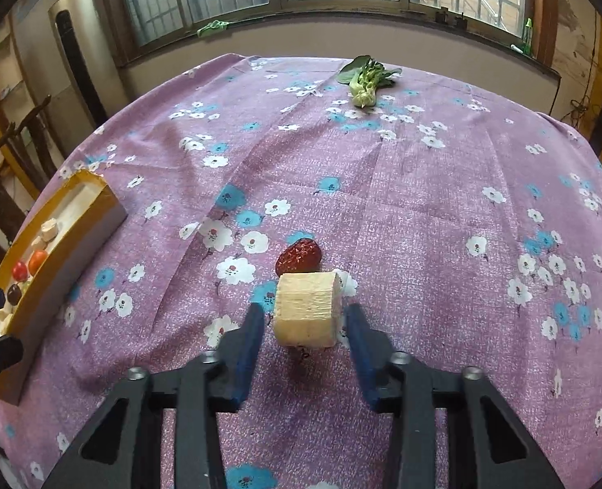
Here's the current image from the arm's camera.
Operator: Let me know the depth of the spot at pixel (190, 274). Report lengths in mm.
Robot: 159 mm
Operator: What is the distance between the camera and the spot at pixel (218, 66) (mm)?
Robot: 466 mm
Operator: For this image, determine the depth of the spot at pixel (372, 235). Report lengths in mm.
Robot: 167 mm
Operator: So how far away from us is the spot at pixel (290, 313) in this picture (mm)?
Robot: 109 mm
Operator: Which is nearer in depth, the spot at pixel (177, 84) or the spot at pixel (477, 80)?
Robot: the spot at pixel (177, 84)
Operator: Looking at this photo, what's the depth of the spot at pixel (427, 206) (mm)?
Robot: 177 mm
